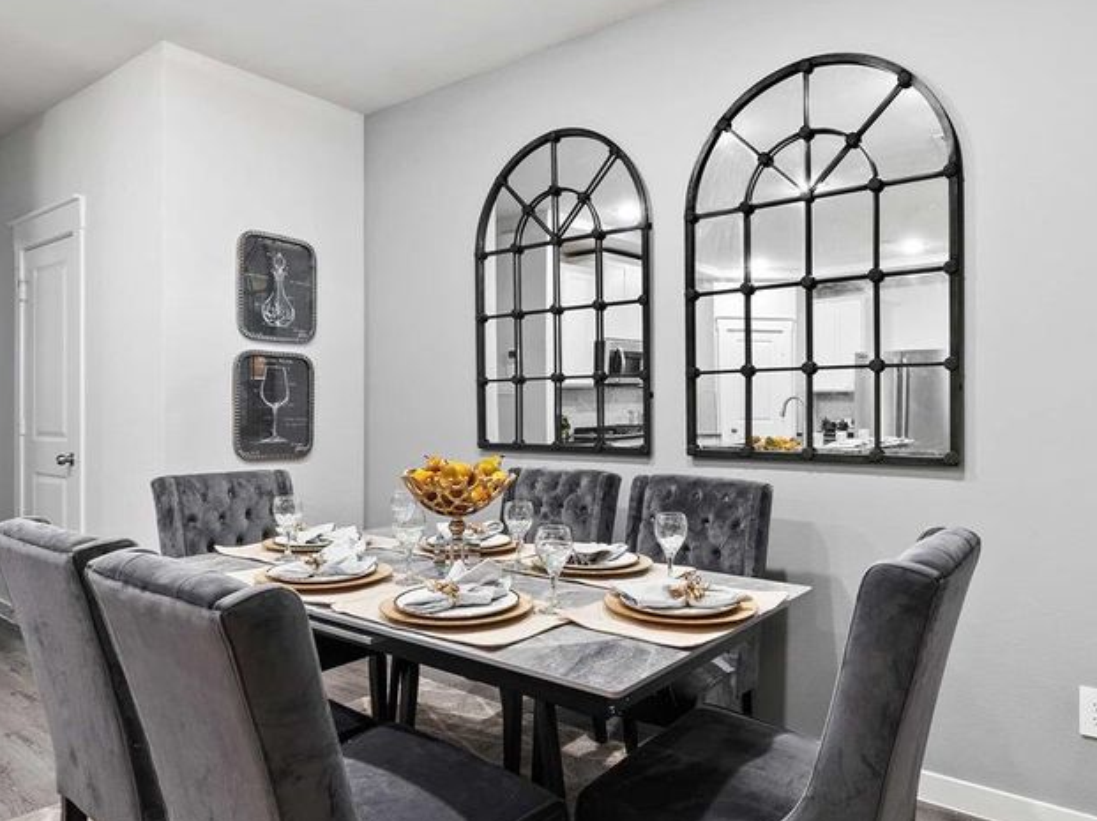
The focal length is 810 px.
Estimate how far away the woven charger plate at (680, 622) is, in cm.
167.1
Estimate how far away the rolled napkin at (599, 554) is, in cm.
218.6
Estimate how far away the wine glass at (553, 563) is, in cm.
175.4
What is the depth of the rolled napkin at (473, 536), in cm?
244.3
